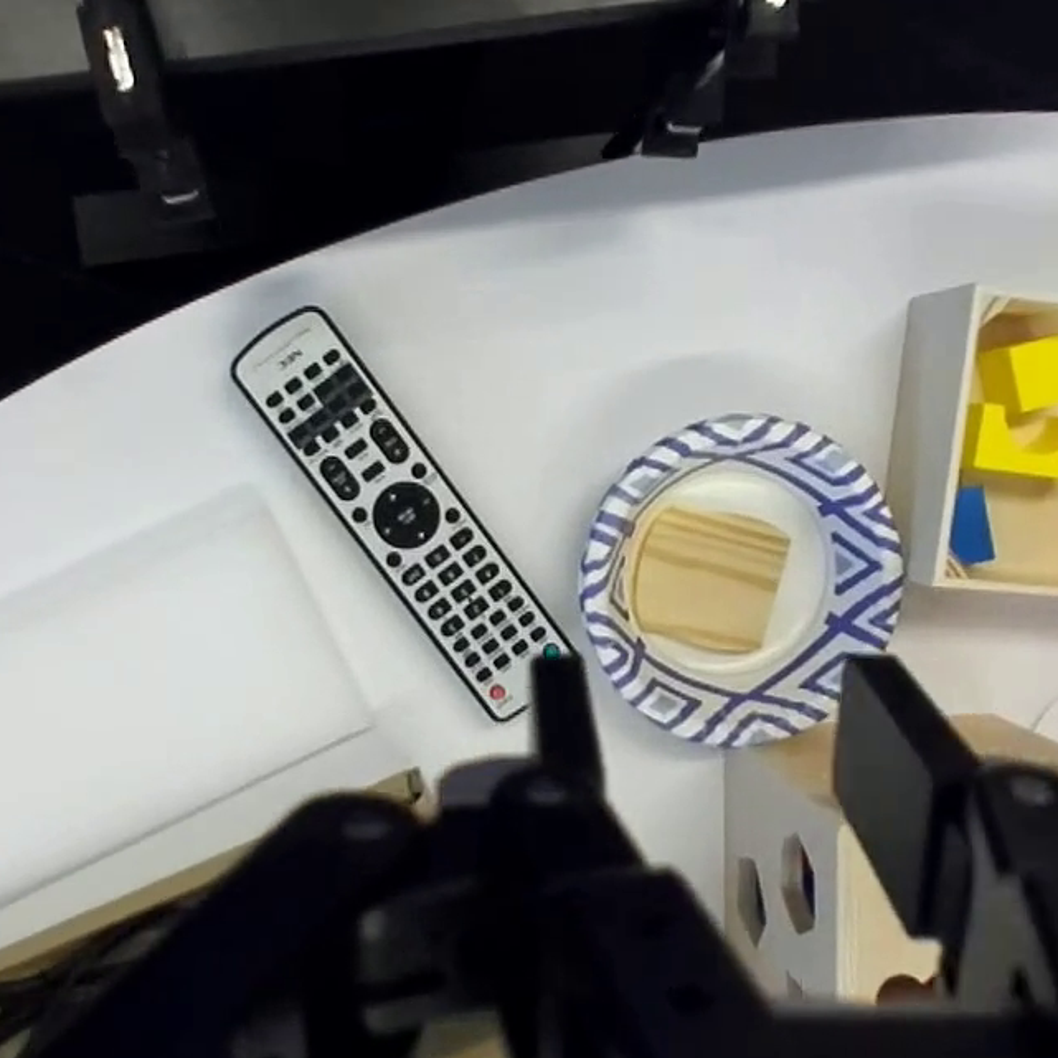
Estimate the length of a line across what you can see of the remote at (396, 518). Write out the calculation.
True size ≈ 4.9 cm
Edges: (360, 546), (447, 480)
Size in the image = sqrt((447 - 360)^2 + (546 - 480)^2) = 109 px
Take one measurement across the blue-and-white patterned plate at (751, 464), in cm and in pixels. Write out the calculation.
True size ≈ 15.0 cm
Edges: (633, 706), (844, 452)
Size in the image = sqrt((844 - 633)^2 + (706 - 452)^2) = 330 px
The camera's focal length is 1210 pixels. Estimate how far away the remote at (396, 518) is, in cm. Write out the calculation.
Depth = focal length * true size / size in the image = 1210 * 4.9 / 109 = 54.4 cm
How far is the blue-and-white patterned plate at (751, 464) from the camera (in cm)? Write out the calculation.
Depth = focal length * true size / size in the image = 1210 * 15.0 / 330 = 55.0 cm
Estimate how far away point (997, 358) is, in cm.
56.1
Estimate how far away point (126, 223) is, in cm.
117.0
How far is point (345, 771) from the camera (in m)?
0.571
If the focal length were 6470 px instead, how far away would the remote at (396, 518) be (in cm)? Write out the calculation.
Depth = focal length * true size / size in the image = 6470 * 4.9 / 109 = 290.9 cm
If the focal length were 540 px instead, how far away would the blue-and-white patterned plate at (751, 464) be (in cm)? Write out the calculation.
Depth = focal length * true size / size in the image = 540 * 15.0 / 330 = 24.5 cm
